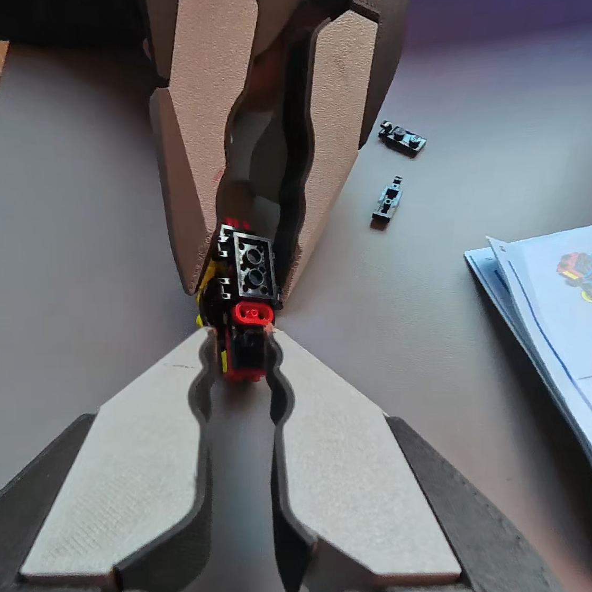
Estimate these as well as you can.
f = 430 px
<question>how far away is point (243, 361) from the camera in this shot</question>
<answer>14.7 cm.</answer>
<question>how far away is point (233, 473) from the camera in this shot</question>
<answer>14.5 cm.</answer>
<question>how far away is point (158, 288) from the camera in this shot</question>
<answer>18.8 cm.</answer>
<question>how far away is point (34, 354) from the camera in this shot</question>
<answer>17.1 cm.</answer>
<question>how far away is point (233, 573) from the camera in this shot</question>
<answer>12.7 cm.</answer>
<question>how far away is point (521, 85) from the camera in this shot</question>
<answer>24.3 cm.</answer>
